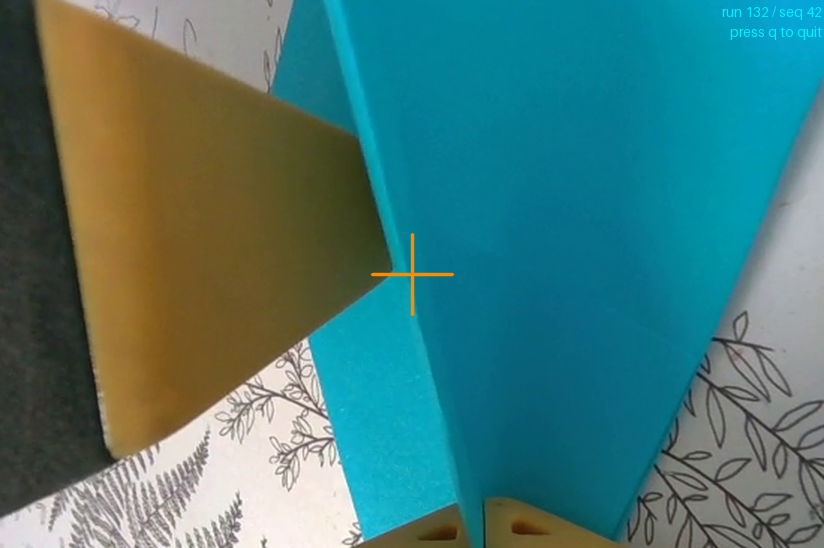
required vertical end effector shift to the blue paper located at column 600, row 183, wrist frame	5.4 centimetres up
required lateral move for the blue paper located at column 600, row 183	Right
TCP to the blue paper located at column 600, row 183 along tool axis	0.6 centimetres
